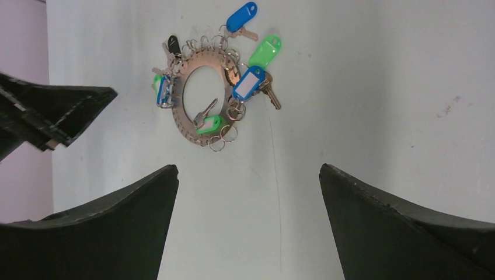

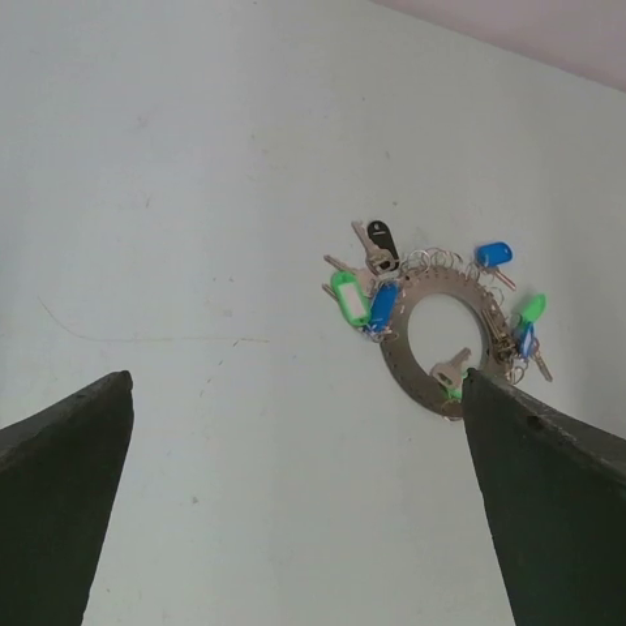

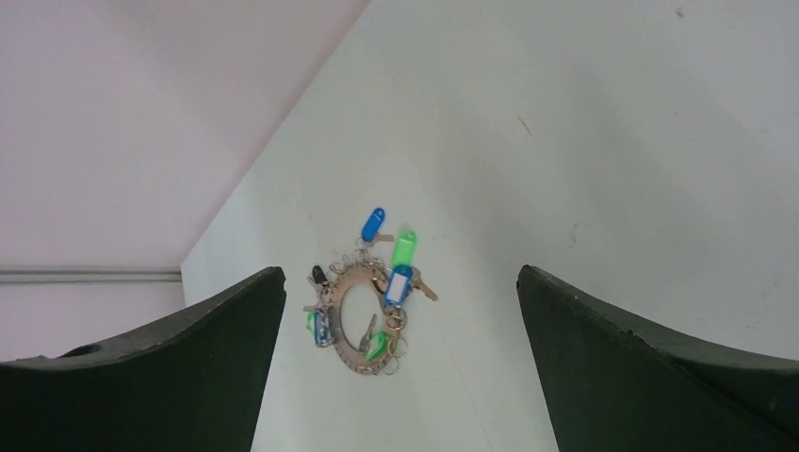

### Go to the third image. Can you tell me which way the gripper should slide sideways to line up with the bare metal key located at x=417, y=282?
right

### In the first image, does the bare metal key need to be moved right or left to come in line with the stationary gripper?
right

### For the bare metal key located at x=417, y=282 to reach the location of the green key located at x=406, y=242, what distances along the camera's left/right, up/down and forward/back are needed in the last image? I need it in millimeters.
13mm left, 45mm up, 8mm forward

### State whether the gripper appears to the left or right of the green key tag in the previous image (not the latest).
left

